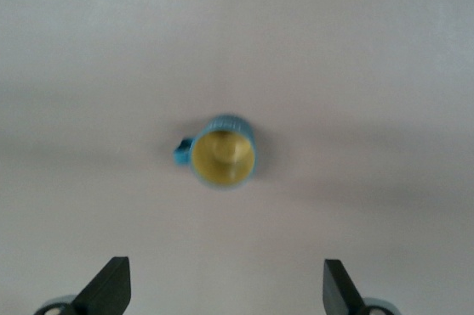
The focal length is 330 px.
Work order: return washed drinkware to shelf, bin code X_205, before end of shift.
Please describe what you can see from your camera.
I'm looking at a plain, pale greyish surface with a single mug on it, blue on the outside and yellow on the inside, its handle pointing left. Two dark gripper fingers come into view at the bottom, one on each side, and there are faint shadows on the surface.
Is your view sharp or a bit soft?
A bit soft and blurry.
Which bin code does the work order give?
X_205
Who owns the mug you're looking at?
I can't tell who owns it from the photo.
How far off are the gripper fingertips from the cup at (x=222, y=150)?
13.4 inches
